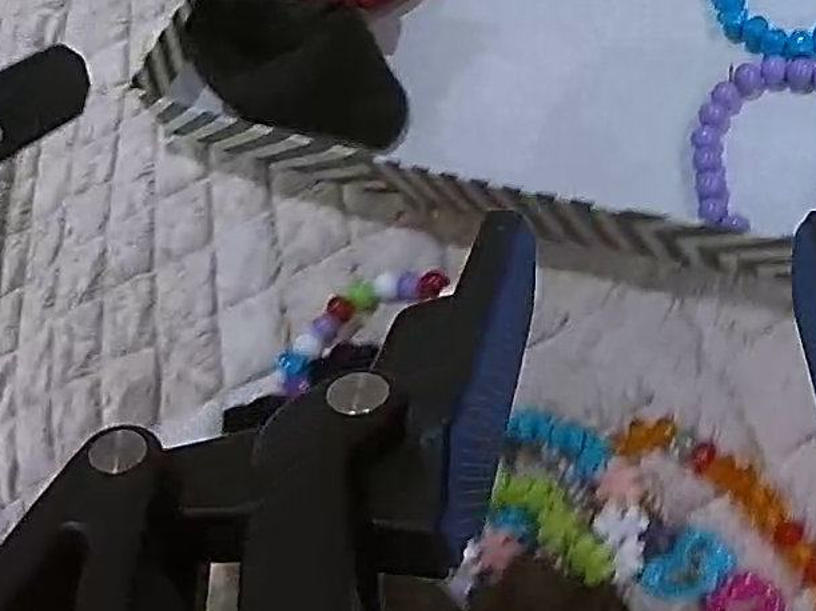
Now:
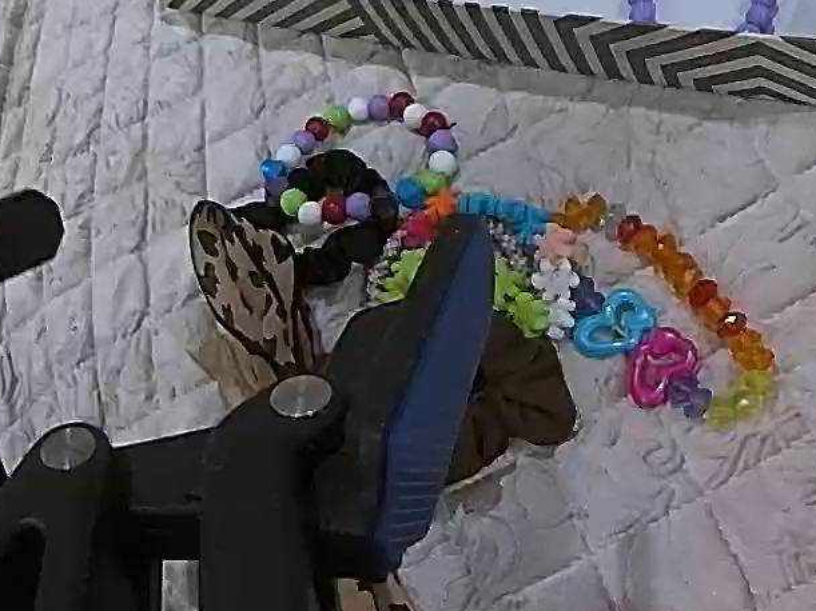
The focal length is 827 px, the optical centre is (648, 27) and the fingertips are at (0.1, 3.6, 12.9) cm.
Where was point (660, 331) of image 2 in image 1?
[740, 575]
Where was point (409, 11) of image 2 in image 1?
[437, 183]
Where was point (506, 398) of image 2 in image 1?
out of view
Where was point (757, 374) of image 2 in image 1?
out of view
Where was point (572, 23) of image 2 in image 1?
[631, 218]
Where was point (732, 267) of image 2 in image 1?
out of view
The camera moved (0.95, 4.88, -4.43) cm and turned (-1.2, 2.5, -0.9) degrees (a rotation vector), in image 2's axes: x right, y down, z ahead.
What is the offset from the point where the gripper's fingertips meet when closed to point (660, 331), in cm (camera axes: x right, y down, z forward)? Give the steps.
Same point in image 1: (740, 575)
Lens distortion: too large to triangulate
Depth: about 22.1 cm
Right of the camera: about 0.3 cm
Down from the camera: about 8.6 cm
From the fingertips = (right, down, depth) - fingertips = (0.3, 8.6, 22.1) - (0.1, 3.6, 12.9) = (0.2, 5.0, 9.2) cm
Between the fingers? no
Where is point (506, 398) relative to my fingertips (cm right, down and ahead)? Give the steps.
Same point in image 1: out of view, so can't triangulate
Depth: about 20.2 cm
Right of the camera: about -3.8 cm
Down from the camera: about 9.9 cm
From the fingertips = (right, down, depth) - fingertips = (-3.8, 9.9, 20.2) - (0.1, 3.6, 12.9) = (-3.9, 6.3, 7.3) cm
Between the fingers? no
